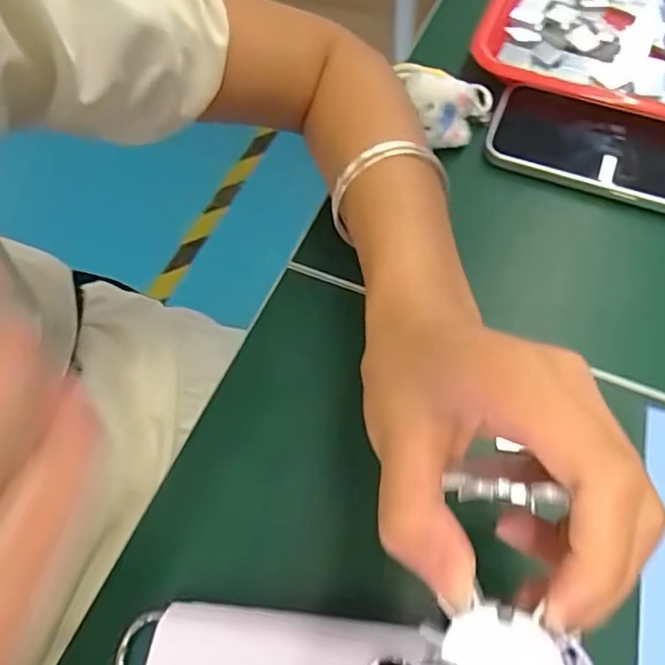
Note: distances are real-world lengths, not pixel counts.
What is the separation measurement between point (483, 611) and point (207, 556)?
7.14 inches

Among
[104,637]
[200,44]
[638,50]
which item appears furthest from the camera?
[638,50]

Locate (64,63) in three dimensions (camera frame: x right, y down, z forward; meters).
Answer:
(-0.090, -0.093, 0.211)

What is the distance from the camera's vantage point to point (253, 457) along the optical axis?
0.32 m

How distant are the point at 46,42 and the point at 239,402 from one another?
19.7 cm

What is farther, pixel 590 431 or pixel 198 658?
pixel 198 658

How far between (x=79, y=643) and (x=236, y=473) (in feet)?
0.33

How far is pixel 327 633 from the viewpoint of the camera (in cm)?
25.5

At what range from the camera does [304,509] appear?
31.1 centimetres

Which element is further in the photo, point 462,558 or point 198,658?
point 198,658

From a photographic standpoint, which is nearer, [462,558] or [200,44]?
[462,558]

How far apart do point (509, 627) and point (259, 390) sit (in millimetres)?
211

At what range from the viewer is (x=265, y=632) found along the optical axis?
26.1cm

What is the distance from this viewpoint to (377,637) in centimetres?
24.9

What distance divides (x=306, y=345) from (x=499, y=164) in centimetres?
17.5

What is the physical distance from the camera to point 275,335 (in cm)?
35.9

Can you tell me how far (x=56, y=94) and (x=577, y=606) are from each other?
0.779ft

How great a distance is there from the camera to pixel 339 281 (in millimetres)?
361

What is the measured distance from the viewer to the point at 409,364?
20.1 centimetres

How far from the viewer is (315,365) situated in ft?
1.14

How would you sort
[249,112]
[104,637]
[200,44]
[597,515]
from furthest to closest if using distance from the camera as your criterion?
[249,112] → [104,637] → [200,44] → [597,515]

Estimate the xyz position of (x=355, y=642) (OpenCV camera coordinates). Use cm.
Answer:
(1.1, 12.2, 24.8)

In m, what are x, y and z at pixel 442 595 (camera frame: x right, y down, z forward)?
(0.031, 0.070, 0.165)
